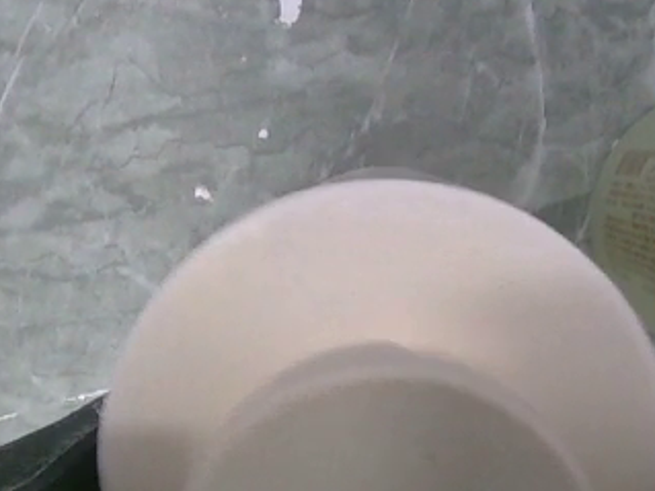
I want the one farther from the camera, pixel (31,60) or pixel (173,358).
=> pixel (31,60)
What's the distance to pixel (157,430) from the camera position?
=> 9.7cm
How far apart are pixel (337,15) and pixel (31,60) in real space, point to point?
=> 8.1cm
